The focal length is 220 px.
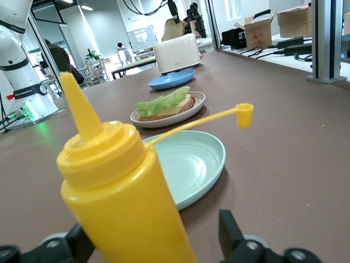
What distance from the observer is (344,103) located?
14.93 inches

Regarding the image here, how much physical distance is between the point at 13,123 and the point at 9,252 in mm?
1069

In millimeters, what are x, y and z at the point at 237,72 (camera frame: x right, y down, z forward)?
(225, -210, 797)

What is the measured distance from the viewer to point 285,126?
0.365 metres

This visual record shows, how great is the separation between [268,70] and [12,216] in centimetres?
74.5

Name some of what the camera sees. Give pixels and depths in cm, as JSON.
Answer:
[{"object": "bottle", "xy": [123, 186], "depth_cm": 8.6}]

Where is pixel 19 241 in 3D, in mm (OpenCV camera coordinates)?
(-200, 142, 282)

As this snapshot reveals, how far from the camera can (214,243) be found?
0.671ft

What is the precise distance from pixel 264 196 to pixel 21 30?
1.110 meters

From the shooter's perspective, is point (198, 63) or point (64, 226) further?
point (198, 63)

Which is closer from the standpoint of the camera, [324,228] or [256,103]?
[324,228]

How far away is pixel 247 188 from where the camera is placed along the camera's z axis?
25.7 centimetres

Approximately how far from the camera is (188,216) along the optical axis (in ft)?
0.799

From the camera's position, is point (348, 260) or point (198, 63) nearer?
point (348, 260)

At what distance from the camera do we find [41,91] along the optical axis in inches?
38.99

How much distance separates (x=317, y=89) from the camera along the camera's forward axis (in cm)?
46.5

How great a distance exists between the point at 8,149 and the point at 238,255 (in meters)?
0.822

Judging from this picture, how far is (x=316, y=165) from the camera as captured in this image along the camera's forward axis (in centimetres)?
26.1
